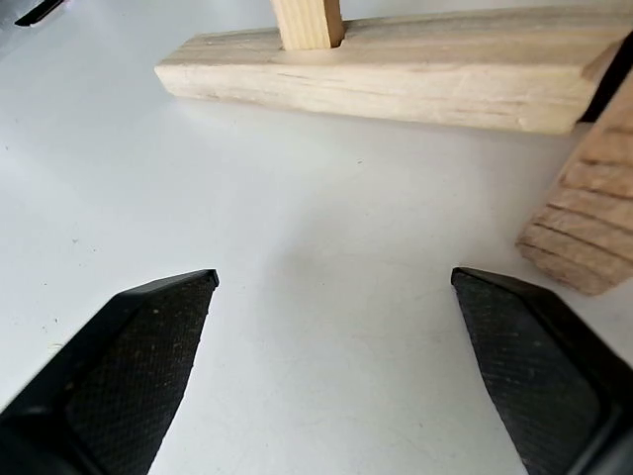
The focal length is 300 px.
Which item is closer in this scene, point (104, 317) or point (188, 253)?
point (104, 317)

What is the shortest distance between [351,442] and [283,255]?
7.1cm

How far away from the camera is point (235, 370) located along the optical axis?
0.11 metres

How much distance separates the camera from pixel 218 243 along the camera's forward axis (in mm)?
136

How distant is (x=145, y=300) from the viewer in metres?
0.07

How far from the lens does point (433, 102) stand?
0.12m

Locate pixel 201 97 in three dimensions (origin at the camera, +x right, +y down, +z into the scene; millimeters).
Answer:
(-83, -106, 199)

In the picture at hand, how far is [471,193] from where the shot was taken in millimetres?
117

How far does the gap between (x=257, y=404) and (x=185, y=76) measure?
19.9cm

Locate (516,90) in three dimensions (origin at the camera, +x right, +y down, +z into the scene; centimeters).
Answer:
(6.2, -5.4, 9.8)

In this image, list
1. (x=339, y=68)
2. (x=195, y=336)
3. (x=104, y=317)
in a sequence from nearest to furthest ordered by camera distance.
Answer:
(x=104, y=317) → (x=195, y=336) → (x=339, y=68)

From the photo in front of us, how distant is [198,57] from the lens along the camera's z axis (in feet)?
0.61

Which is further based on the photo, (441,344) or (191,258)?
(191,258)

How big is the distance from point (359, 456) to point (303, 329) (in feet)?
0.14

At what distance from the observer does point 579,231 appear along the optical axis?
7.9cm

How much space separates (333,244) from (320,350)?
0.138 feet

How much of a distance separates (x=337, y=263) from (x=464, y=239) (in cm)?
4.7

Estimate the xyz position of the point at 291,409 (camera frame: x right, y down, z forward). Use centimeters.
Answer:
(-1.1, 4.9, 9.7)

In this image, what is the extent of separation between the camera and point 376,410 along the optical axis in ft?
0.30

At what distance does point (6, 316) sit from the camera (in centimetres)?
14.2

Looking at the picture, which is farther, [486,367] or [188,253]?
[188,253]

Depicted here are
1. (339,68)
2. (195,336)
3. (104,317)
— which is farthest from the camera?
(339,68)

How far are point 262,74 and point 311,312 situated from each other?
129mm
